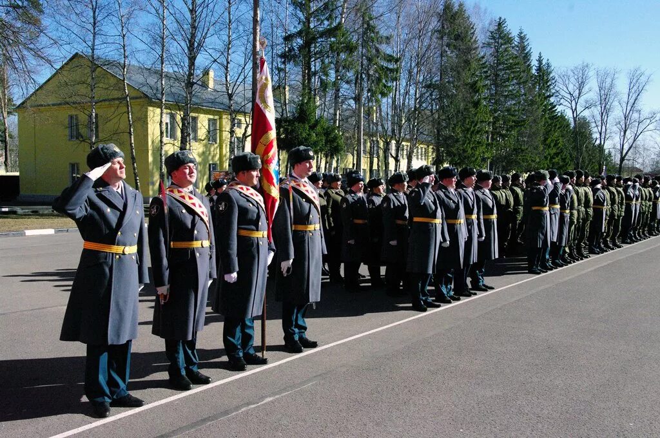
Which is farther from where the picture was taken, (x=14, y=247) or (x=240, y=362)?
(x=14, y=247)

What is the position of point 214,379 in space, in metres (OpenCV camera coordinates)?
(-0.98, 1.36, 4.86)

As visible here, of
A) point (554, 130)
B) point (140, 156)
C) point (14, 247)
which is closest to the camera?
point (14, 247)

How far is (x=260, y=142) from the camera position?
20.2ft

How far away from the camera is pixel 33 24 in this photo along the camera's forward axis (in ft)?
59.1

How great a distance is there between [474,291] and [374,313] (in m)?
2.30

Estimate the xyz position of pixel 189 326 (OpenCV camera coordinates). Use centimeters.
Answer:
(-111, 85, 454)

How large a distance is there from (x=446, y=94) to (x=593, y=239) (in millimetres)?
24170

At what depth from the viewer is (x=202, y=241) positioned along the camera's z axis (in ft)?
15.2

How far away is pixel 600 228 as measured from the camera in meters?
13.7

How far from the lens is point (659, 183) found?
66.0ft

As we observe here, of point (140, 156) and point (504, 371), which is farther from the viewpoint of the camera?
point (140, 156)

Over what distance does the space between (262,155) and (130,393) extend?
2764 millimetres

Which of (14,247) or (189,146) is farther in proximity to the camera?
(189,146)

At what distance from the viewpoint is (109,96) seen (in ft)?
119

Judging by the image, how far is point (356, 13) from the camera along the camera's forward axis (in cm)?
2936

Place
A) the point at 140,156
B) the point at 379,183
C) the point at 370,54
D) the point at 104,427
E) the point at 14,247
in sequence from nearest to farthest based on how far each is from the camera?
the point at 104,427 < the point at 379,183 < the point at 14,247 < the point at 370,54 < the point at 140,156

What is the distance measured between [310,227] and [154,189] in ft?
102

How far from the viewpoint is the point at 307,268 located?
5.77m

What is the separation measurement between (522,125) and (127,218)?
152ft

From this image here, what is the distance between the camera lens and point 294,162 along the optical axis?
578cm

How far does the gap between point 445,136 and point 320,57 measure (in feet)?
42.9

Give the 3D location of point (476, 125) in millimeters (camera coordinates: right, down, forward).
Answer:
(9980, -6383, 38969)
